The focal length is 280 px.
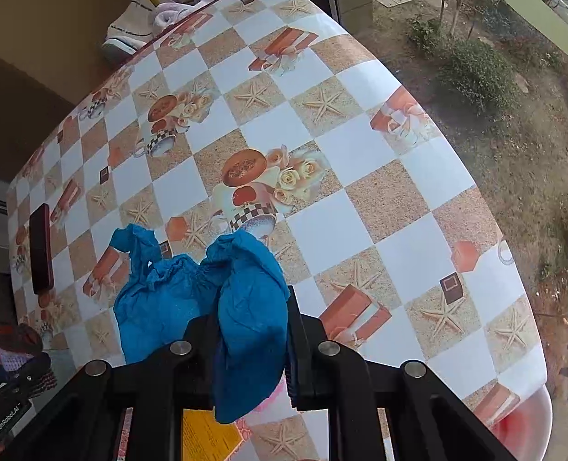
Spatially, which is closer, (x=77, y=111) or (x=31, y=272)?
(x=31, y=272)

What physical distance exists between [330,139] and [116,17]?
0.770m

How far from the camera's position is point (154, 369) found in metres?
0.061

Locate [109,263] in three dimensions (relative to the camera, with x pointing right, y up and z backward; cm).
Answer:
(-23.2, -4.6, -32.3)

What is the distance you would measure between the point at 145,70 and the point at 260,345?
1.553ft

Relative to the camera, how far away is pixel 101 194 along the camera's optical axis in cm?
34.9

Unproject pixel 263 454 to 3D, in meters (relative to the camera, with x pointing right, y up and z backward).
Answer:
(-0.015, -0.244, -0.234)

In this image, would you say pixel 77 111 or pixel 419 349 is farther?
pixel 77 111

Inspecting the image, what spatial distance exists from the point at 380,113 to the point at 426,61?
111.9cm

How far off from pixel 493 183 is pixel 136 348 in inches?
46.97

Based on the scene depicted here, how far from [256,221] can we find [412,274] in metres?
0.164

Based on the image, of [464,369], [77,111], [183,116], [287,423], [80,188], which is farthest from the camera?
[77,111]

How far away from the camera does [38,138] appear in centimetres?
59.3

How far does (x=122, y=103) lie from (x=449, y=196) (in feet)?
1.580

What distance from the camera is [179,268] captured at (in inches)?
5.18

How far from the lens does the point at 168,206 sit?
0.316m

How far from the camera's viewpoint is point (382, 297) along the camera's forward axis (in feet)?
0.805

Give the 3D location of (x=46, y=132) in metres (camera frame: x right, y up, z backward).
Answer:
(-0.713, 0.298, -0.588)

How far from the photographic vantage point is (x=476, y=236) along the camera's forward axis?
229mm

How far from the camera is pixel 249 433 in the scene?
0.800ft

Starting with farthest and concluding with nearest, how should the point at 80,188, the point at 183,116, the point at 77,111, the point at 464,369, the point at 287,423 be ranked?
the point at 77,111 → the point at 80,188 → the point at 183,116 → the point at 287,423 → the point at 464,369

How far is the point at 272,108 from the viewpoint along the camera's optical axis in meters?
0.308
